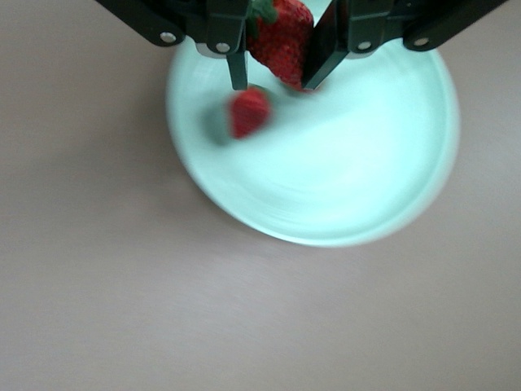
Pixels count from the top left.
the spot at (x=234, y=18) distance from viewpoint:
3.7 inches
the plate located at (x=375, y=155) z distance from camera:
9.1 inches
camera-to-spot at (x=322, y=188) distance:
8.8 inches
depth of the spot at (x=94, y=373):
7.8 inches
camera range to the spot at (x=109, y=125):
8.8 inches
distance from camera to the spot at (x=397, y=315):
8.6 inches
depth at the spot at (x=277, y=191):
8.7 inches
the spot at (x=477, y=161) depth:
9.6 inches
